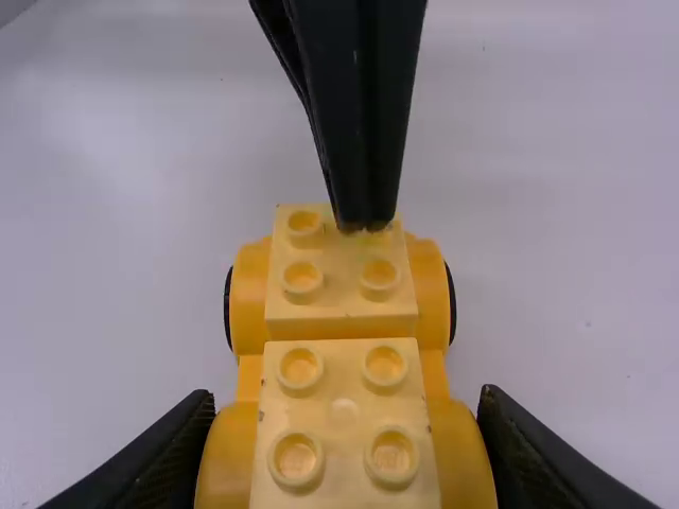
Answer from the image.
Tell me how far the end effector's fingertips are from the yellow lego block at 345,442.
The yellow lego block at 345,442 is 1 in away.
